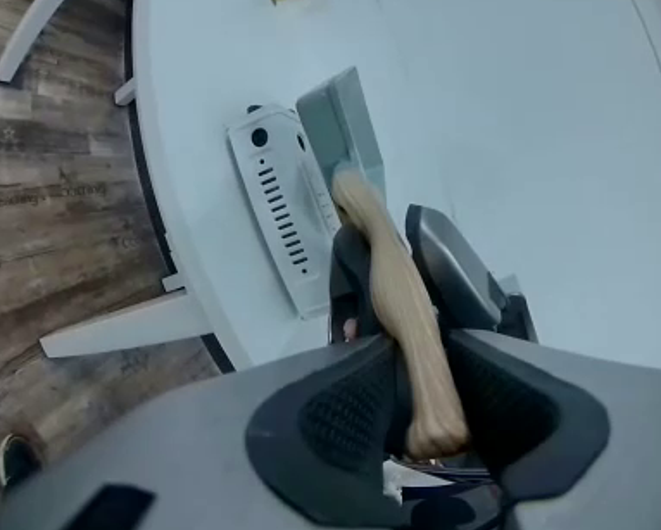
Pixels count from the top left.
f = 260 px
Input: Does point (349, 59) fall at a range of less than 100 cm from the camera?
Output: yes
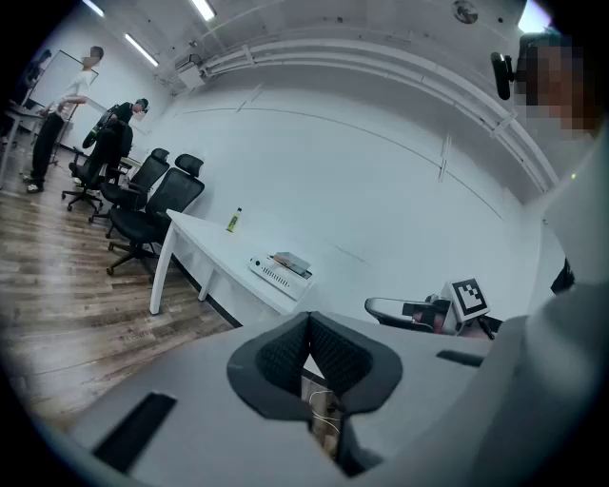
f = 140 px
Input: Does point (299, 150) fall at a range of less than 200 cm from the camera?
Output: yes
